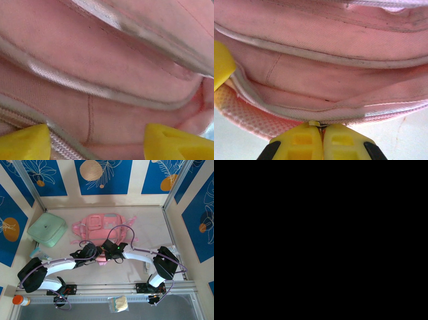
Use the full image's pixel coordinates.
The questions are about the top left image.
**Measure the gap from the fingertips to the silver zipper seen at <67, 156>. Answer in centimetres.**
1.6 cm

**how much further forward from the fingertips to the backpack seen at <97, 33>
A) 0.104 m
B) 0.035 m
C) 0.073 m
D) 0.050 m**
B

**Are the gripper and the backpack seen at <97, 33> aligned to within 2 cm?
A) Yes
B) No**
B

